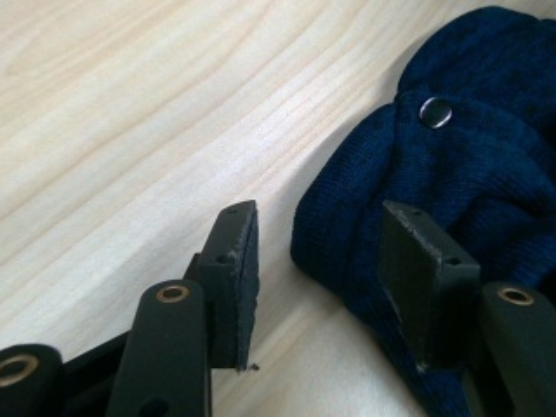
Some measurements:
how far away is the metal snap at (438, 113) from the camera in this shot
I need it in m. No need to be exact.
Approximately 0.15 metres.
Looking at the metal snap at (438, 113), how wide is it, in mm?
Approximately 12 millimetres.
